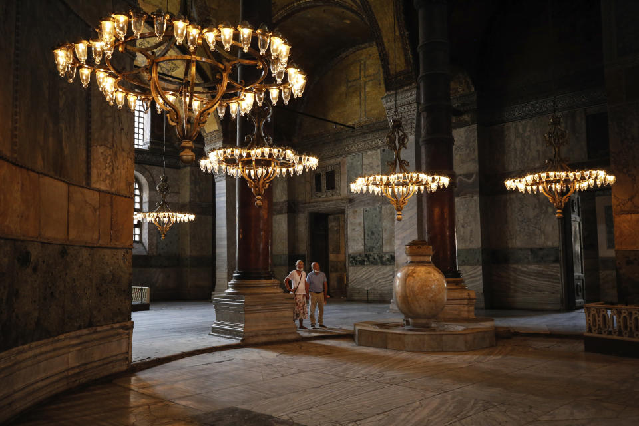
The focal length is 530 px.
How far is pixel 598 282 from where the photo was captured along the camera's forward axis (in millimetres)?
16453

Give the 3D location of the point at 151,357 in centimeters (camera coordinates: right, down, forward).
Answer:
(-217, 186, 688)

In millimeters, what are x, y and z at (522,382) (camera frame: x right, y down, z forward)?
(2117, 1769, 5574)

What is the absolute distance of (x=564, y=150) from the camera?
1369 cm

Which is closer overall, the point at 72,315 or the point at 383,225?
the point at 72,315

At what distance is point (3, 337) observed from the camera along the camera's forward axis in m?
4.27

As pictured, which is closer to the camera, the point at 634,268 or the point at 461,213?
the point at 634,268

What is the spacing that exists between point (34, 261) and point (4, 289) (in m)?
0.55

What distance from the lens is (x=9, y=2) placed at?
448cm

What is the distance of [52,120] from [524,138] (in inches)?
487

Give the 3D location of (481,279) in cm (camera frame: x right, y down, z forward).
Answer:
(440, 180, 1448)

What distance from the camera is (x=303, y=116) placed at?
20.4 metres

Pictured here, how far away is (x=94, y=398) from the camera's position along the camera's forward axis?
16.7 ft

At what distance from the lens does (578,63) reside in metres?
13.7

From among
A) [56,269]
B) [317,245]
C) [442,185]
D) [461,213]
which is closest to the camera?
[56,269]

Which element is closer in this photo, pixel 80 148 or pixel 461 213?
pixel 80 148

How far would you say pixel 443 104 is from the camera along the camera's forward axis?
10883 mm

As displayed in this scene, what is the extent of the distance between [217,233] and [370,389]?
42.4 ft

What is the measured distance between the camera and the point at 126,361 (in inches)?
246

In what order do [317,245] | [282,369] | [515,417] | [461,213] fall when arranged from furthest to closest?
[317,245] → [461,213] → [282,369] → [515,417]

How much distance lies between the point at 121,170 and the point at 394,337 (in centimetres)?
437

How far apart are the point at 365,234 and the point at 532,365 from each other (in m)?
11.2

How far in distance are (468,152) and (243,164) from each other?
8.34m
